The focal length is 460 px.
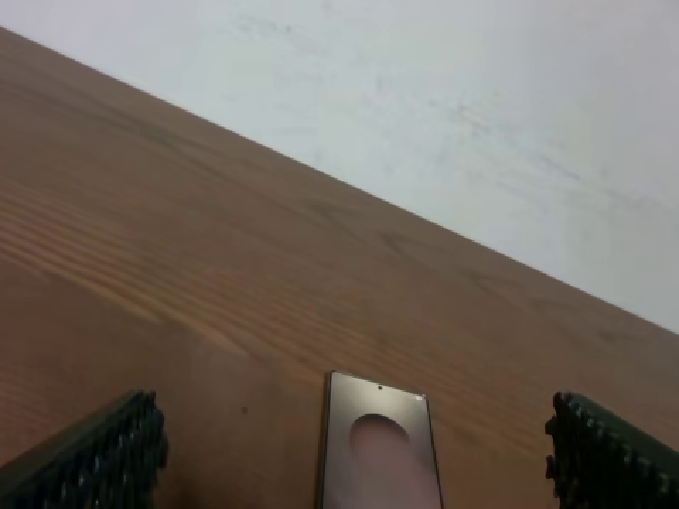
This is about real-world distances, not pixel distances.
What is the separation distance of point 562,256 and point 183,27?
0.563 meters

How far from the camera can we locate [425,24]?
502 millimetres

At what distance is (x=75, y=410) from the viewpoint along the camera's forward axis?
243 millimetres

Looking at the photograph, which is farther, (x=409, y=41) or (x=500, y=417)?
(x=409, y=41)

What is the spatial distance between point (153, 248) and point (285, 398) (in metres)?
0.160

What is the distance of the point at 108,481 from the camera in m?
0.078

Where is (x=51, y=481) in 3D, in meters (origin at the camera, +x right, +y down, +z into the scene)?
(-0.039, 0.031, 0.064)

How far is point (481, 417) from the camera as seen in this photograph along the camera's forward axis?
0.352 meters

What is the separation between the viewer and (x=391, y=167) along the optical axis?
588 millimetres

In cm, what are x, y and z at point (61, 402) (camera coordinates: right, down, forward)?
(-14.2, 7.6, 24.3)

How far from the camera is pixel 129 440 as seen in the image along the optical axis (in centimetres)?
8.4

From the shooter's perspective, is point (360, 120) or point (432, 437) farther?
point (360, 120)

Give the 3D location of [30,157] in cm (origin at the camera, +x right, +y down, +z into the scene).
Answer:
(-25.7, -8.1, 39.6)

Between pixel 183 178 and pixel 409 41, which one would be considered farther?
pixel 409 41

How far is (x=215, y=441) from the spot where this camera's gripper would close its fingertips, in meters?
0.191

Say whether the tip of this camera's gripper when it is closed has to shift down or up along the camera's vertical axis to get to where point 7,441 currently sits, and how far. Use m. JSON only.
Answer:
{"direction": "down", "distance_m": 0.053}

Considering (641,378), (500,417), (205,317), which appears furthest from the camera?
(641,378)

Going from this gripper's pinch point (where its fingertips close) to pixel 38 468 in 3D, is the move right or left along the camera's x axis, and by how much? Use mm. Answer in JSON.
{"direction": "left", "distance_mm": 45}

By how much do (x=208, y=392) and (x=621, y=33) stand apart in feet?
1.776

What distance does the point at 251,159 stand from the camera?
1.825 ft

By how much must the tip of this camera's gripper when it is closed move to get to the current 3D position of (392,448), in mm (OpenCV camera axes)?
(30, 93, 202)

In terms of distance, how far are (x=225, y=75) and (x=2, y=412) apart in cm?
44.3

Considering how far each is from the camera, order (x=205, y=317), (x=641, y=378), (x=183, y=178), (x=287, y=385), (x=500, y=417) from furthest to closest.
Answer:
(x=641, y=378) → (x=183, y=178) → (x=500, y=417) → (x=205, y=317) → (x=287, y=385)

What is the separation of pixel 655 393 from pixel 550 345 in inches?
5.52

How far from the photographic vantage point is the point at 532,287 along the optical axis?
1.904 ft

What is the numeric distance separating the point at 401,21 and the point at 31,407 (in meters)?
0.483

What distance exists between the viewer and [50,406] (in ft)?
0.786
